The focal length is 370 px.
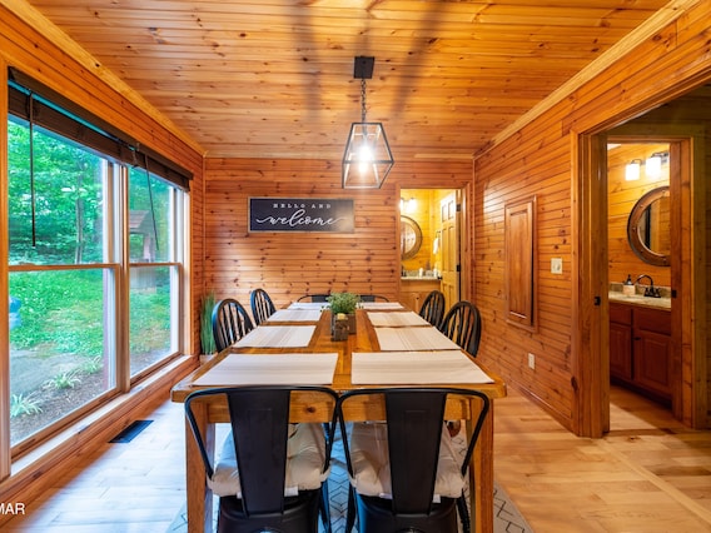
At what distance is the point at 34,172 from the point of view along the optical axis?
211 cm

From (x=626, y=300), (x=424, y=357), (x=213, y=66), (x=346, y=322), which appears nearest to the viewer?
(x=424, y=357)

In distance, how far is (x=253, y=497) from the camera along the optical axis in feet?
3.84

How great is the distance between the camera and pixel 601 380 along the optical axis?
8.32ft

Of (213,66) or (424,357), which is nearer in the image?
(424,357)

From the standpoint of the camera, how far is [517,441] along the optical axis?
2476 millimetres

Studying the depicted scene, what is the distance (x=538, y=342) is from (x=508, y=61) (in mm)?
2151

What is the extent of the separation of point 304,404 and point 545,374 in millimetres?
2419

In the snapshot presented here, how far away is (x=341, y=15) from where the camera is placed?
1.94 m

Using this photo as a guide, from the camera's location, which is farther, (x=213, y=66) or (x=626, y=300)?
(x=626, y=300)

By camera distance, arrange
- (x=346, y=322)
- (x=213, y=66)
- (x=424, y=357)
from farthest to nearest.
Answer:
(x=213, y=66) → (x=346, y=322) → (x=424, y=357)

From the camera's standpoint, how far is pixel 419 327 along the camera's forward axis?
88.3 inches

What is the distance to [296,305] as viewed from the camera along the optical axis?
3258 mm

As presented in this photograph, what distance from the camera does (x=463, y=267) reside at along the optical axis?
4624mm

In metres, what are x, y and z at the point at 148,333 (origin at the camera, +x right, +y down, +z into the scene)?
(-1.87, 0.61, 3.46)

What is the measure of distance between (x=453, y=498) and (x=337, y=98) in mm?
2711

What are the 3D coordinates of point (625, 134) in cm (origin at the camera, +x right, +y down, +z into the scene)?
(200, -98, 269)

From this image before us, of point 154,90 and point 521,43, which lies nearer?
point 521,43

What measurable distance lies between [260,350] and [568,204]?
2346 mm

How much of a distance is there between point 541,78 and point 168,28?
2.36m

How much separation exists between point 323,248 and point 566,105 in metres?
2.88

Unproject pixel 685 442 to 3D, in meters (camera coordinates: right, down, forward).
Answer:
(2.22, 1.19, 2.43)

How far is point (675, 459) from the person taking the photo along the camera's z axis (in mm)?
2217
